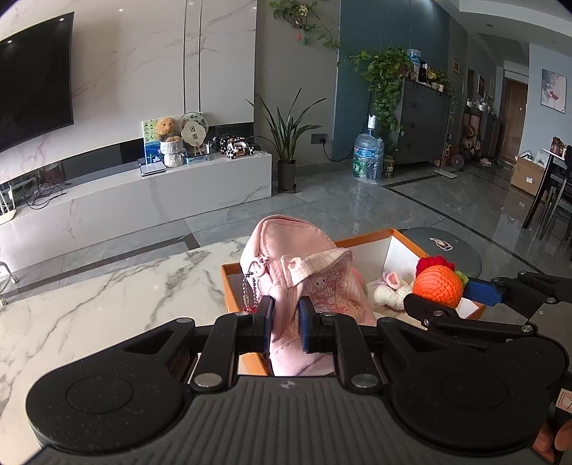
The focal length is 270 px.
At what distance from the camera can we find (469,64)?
3095mm

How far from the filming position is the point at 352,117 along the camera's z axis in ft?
7.433

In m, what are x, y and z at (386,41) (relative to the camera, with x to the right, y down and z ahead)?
(1.006, -2.004, 2.027)

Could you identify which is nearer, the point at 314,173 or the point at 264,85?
the point at 264,85

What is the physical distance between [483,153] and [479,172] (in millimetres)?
1447

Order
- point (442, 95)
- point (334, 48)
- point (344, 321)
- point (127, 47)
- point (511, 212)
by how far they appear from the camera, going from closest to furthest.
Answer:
point (344, 321), point (127, 47), point (334, 48), point (511, 212), point (442, 95)

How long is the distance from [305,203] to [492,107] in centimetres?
571.8

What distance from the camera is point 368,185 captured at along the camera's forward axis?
2192 millimetres

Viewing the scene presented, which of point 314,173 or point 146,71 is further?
point 314,173

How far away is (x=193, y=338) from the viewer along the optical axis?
88 mm

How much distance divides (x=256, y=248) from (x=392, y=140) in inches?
100.35

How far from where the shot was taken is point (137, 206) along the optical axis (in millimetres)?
1358

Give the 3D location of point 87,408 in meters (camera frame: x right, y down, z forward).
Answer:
(-0.046, 0.039, 0.039)

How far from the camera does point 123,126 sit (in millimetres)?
1307

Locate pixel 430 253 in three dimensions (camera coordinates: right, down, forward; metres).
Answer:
(0.354, 0.035, 0.595)

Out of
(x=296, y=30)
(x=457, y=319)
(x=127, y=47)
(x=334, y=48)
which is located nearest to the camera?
(x=457, y=319)

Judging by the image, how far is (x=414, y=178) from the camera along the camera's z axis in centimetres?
251.2

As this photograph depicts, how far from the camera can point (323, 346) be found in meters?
0.099

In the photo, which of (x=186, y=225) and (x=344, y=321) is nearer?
(x=344, y=321)

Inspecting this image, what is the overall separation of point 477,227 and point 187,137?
2152 millimetres

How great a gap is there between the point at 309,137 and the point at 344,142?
16.27 inches

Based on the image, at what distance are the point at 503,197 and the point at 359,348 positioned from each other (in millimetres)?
3501

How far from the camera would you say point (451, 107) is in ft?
8.616
